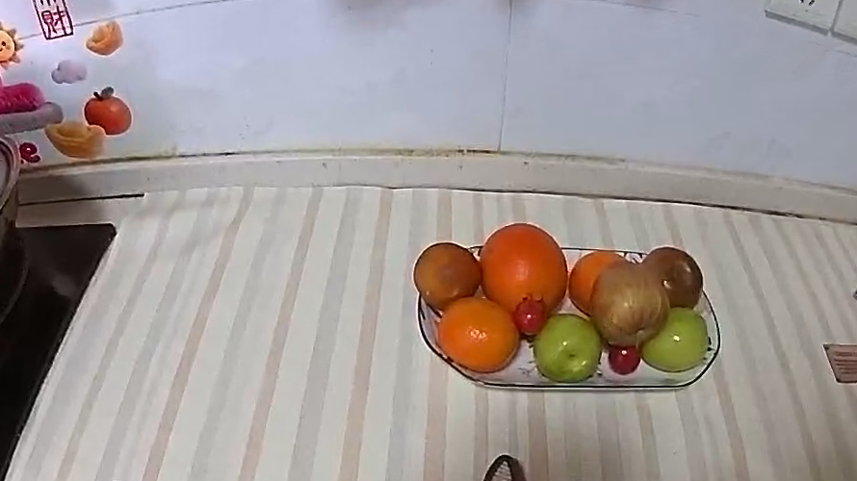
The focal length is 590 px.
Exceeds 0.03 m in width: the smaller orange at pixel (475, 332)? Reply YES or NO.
YES
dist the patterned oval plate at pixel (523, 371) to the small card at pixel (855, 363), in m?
0.382
